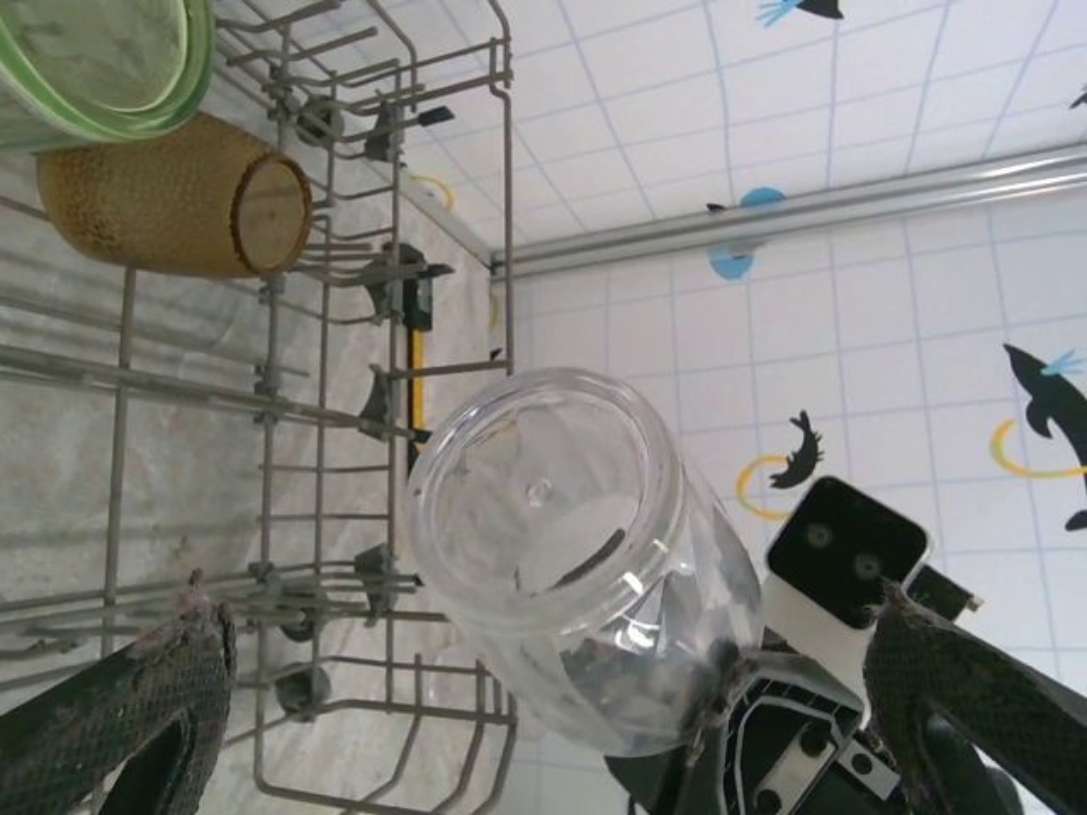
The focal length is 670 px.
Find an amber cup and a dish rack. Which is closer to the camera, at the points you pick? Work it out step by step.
Amber cup: at (170, 204), depth ≈ 24.5 cm
Dish rack: at (340, 391), depth ≈ 49.5 cm
Comparison: 24.5 < 49.5
Answer: amber cup
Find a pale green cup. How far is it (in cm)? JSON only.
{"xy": [94, 68], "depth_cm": 14.6}
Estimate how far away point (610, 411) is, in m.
0.141
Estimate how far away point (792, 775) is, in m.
0.181
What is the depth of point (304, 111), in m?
0.444
